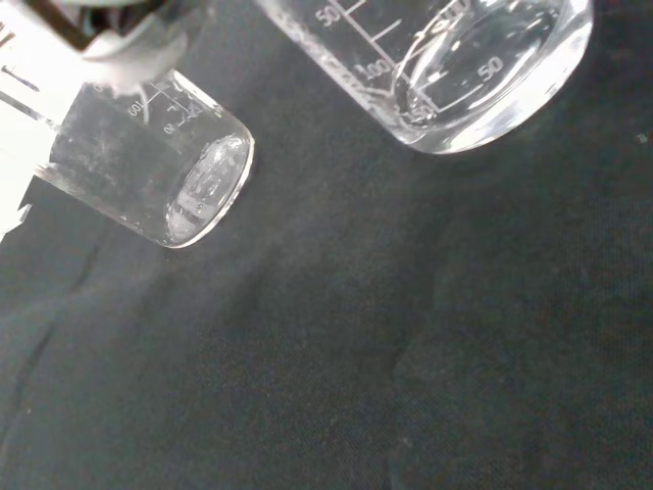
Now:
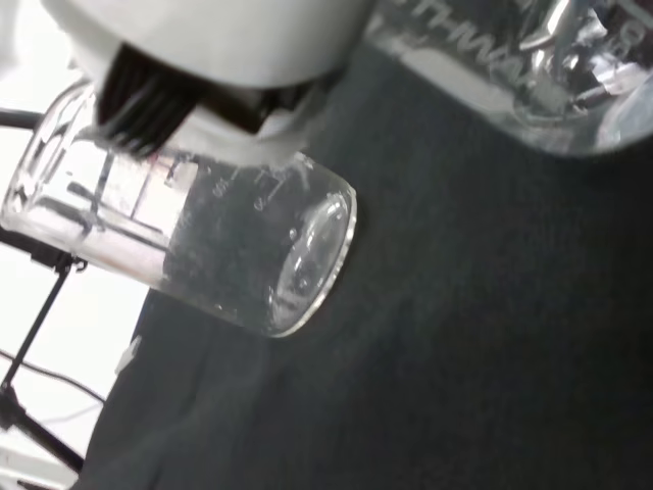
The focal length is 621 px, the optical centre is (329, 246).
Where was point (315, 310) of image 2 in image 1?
[206, 234]
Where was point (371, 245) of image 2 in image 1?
[260, 191]
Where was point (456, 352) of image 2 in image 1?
[302, 295]
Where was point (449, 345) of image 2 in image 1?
[299, 289]
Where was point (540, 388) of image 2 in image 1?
[346, 332]
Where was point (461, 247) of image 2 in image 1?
[323, 217]
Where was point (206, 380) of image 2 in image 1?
[99, 266]
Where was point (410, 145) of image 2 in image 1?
[306, 113]
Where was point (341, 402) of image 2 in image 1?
[215, 313]
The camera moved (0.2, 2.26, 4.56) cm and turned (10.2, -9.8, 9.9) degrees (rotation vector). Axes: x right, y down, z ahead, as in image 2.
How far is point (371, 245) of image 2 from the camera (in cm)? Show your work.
Same point in image 1: (260, 191)
Lens distortion: small
Corrected for the turn = (260, 191) rotated by (-10.2, 9.8, -9.9) degrees = (367, 305)
Shift in y = 305 − 245 = 60 px
Pixels from centre = 305 − 246 = 59 px
Depth = (focal length × move down − pixels from centre × move ahead) / shift = (621 × 2.26 − 59 × 4.56) / 60 = (1403.46 − 269.04) / 60 = 1134.42 / 60 = 18.9 cm
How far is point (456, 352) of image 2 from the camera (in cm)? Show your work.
Same point in image 1: (302, 295)
Lens distortion: small
Corrected for the turn = (302, 295) rotated by (-10.2, 9.8, -9.9) degrees = (428, 404)
Shift in y = 404 − 352 = 52 px
Pixels from centre = 404 − 246 = 158 px
Depth = (focal length × move down − pixels from centre × move ahead) / shift = (621 × 2.26 − 158 × 4.56) / 52 = (1403.46 − 720.48) / 52 = 682.98 / 52 = 13.1 cm
